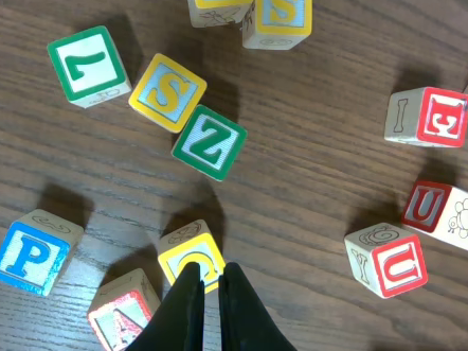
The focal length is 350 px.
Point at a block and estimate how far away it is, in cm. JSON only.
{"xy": [277, 18], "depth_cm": 17.6}
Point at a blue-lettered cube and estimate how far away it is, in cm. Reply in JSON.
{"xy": [42, 239], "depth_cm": 16.7}
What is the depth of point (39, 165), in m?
0.194
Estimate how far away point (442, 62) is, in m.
0.221
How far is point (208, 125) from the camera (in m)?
0.174
